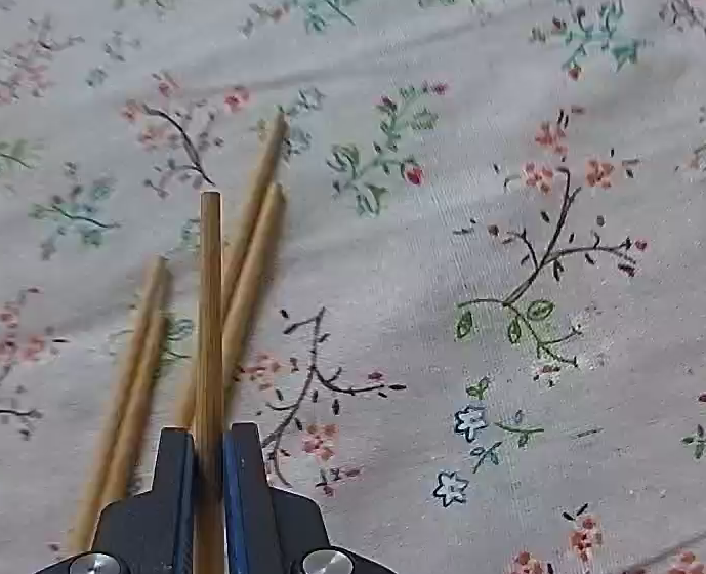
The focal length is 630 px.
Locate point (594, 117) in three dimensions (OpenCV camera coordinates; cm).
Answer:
(8.0, -5.3, 18.7)

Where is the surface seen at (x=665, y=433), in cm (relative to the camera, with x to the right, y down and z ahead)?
(8.5, 3.8, 15.1)

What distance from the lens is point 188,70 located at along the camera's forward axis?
0.762 ft

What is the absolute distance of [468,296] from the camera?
0.177 meters

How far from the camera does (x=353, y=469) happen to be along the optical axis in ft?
0.543

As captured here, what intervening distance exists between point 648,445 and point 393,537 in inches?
2.83

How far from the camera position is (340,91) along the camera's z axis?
0.698ft

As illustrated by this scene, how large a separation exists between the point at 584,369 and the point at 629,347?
1.4 centimetres

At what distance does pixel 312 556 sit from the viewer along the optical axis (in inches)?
3.25

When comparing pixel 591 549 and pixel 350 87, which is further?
pixel 350 87

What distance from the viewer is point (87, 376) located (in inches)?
7.69

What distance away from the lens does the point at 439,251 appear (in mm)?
184

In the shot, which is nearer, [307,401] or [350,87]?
[307,401]

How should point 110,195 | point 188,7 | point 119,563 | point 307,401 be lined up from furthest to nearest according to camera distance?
point 188,7
point 110,195
point 307,401
point 119,563

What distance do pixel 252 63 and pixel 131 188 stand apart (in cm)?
6.6

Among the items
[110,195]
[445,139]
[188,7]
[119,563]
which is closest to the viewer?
[119,563]

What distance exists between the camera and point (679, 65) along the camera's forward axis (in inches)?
7.32

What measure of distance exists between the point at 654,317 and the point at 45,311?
20.0 cm

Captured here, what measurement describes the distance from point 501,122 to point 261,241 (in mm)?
86

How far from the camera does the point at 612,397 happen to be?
0.158m

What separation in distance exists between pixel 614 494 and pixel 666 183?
0.298 ft

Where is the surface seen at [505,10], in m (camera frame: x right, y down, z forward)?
(0.059, -0.098, 0.210)

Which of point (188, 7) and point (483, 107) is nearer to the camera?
point (483, 107)
